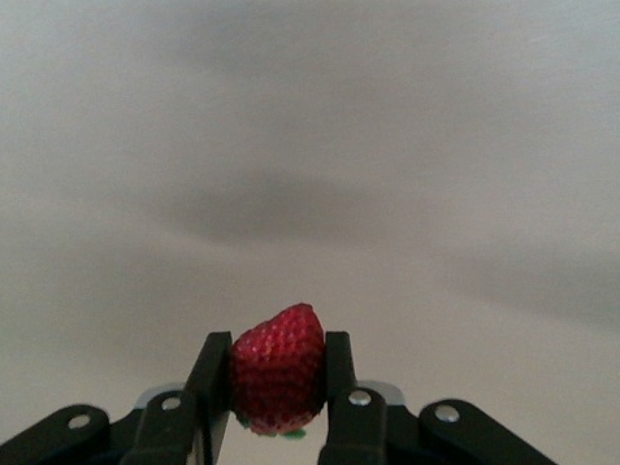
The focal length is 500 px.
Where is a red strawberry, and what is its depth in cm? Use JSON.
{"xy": [277, 359], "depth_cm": 14.0}
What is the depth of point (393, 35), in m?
0.224
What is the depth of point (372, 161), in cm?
24.6
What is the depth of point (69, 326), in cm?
34.3
